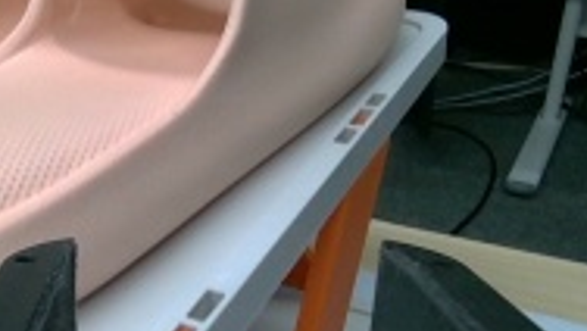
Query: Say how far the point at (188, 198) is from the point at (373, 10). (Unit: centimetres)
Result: 11 cm
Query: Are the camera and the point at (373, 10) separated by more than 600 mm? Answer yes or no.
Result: no
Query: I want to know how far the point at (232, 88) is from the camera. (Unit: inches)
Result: 7 in
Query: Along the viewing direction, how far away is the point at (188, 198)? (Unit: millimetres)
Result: 168 mm
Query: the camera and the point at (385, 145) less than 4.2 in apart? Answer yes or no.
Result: no
